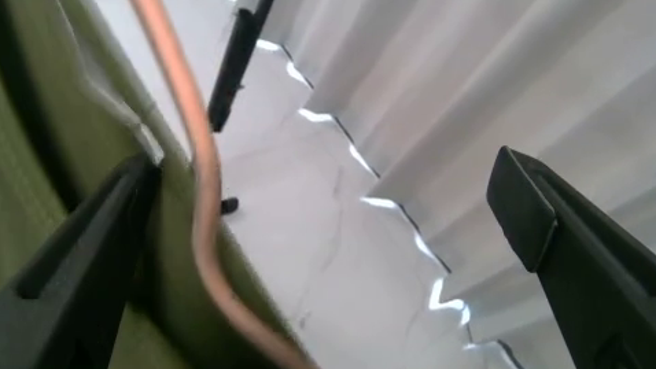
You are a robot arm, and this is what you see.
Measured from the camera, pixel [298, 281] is 131 centimetres away.
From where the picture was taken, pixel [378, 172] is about 164 centimetres away.
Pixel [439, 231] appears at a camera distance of 152 centimetres.
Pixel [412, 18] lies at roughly 135 centimetres from the camera.
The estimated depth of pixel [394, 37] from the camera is 141 centimetres.
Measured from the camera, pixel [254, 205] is 138 centimetres away.
